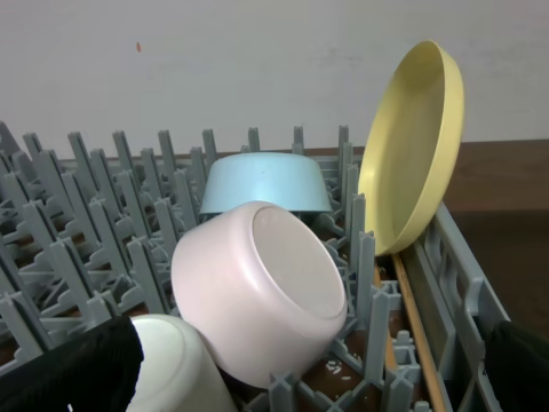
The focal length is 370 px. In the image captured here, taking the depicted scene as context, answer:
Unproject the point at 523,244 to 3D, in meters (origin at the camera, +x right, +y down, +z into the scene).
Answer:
(0.256, 0.040, 0.357)

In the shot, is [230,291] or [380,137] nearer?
[230,291]

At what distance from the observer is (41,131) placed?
620 millimetres

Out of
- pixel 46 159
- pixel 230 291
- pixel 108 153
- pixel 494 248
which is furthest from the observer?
pixel 108 153

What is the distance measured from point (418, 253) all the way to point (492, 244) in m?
0.136

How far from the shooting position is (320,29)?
1.716ft

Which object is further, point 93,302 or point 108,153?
point 108,153

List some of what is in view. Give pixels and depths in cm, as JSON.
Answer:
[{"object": "pink bowl", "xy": [259, 291], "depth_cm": 18.9}]

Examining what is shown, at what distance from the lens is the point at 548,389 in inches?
2.61

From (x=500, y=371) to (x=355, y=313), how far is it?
0.211 meters

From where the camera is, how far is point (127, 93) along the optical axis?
0.584 m

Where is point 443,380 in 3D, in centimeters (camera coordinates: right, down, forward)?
(11.0, 11.3, 23.0)

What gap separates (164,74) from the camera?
567 millimetres

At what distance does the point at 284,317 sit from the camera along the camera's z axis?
19.1 centimetres

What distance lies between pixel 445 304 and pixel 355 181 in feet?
0.627

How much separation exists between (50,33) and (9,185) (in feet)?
0.887

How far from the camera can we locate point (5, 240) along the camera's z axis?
42.0cm

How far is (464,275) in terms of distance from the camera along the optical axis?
0.667ft
